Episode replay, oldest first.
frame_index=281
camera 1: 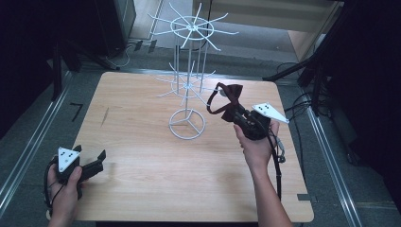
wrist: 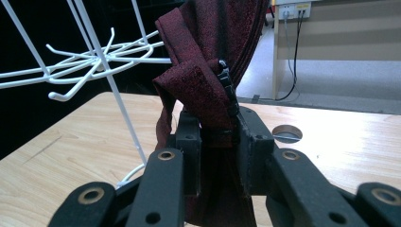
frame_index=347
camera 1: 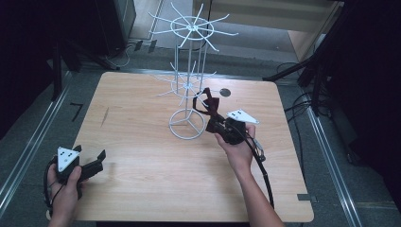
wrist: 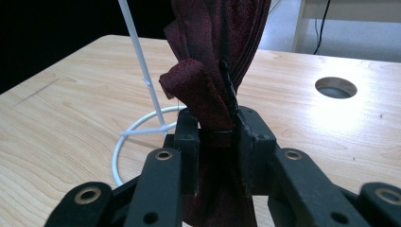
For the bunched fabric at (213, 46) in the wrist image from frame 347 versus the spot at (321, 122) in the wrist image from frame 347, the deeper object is the spot at (321, 122) in the wrist image from frame 347.
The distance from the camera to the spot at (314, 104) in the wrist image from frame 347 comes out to 26.1 cm.
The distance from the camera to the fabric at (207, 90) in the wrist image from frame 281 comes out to 8.2 cm.
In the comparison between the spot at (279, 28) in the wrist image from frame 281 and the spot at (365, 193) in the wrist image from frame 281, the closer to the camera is the spot at (365, 193) in the wrist image from frame 281.
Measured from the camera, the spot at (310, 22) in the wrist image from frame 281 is 120.0 cm away.
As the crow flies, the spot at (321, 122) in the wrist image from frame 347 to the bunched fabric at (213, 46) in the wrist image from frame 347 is 20.1 cm.
